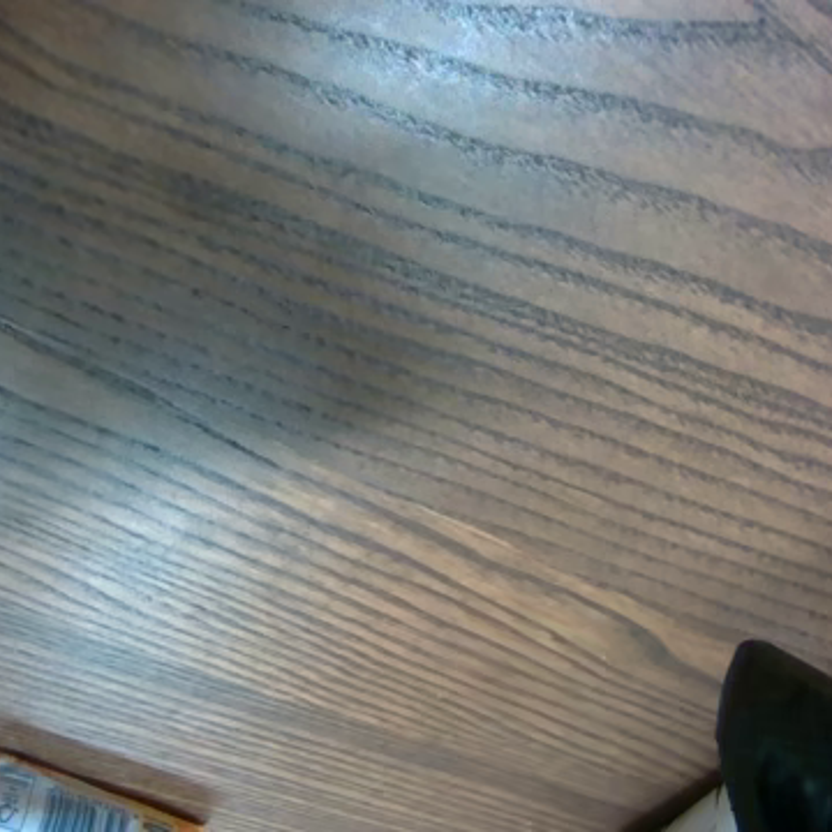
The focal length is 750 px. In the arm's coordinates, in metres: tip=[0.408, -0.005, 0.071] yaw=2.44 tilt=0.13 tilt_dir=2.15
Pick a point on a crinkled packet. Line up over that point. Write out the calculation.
Crinkled packet: pixel (15, 796)
Where the gripper would land: (266, 403)
Error right in the picture ≈ -0.071 m
Error up in the picture ≈ -0.115 m
Picture right, in the arm's axes = (cos(yaw), sin(yaw)) = (cos(2.44), sin(2.44)) = (-0.764, 0.645)
Picture up, in the arm's axes = (-sin(yaw), cos(yaw)) = (-0.645, -0.764)
Move = error right × picture right + error up × picture up = -0.071 × (-0.764, 0.645) + (-0.115) × (-0.645, -0.764) = (0.128, 0.042) m
New position = tip + move = (0.408, -0.005) + (0.128, 0.042) = (0.536, 0.037) m
Length of the move = √(0.128² + 0.042²) = 0.135 m
Lined up before moving (within 0.02 m)? 0.135 ≥ 0.02, so no
